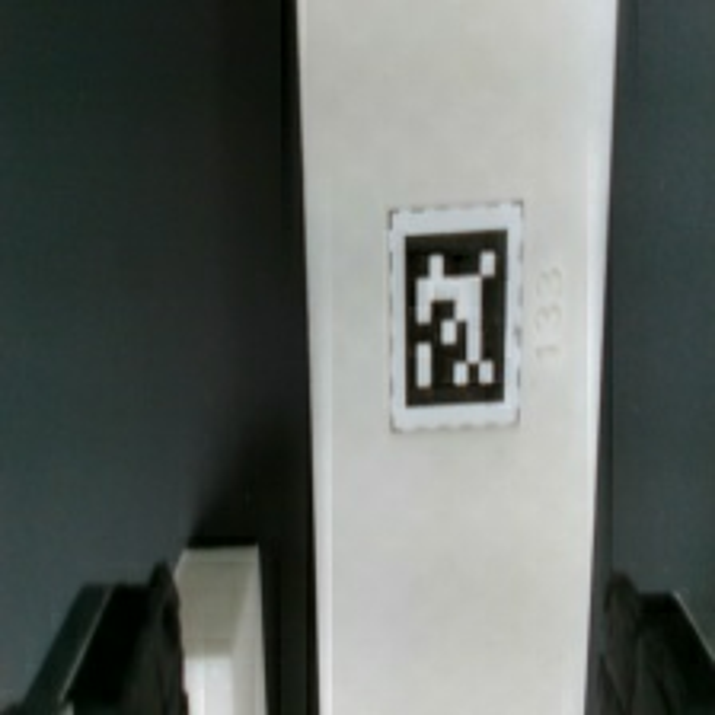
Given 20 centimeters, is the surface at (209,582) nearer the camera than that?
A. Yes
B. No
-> A.
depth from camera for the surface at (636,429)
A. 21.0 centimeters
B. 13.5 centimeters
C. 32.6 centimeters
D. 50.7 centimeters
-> B.
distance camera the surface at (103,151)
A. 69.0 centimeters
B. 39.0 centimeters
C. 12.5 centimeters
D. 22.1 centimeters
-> C.
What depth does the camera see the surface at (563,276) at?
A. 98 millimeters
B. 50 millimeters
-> A.
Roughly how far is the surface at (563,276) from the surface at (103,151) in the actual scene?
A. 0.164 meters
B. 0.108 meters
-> B.
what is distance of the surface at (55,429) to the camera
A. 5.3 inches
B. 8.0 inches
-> A.
